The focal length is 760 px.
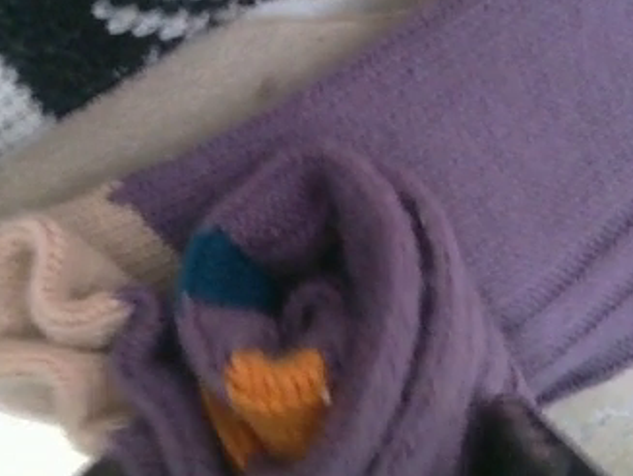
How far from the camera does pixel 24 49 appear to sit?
0.068 m

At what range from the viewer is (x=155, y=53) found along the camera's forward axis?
2.88 inches

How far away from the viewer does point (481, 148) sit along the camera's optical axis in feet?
0.343

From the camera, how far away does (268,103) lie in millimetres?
96

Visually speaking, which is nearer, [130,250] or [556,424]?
[130,250]

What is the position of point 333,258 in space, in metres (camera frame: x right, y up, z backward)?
(0.002, -0.002, -0.092)

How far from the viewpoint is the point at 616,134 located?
0.364 ft

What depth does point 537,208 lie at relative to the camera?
0.112m

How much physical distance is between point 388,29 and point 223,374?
49mm

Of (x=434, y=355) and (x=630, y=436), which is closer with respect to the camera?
(x=434, y=355)

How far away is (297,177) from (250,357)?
0.072ft

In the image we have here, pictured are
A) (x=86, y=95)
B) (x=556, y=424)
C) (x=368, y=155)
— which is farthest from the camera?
(x=556, y=424)

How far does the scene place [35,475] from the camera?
11.0 centimetres

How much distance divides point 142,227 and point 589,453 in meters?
0.129

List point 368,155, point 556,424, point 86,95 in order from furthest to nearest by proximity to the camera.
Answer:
point 556,424
point 368,155
point 86,95

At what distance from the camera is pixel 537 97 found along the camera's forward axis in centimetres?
10.4

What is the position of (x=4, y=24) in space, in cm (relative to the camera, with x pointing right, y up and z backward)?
(-2.8, 1.9, -6.6)

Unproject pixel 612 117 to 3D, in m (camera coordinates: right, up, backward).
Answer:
(0.044, 0.018, -0.109)

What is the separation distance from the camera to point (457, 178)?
10.5 cm

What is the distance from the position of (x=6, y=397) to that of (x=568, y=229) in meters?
0.081

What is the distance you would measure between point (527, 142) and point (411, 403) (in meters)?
0.046
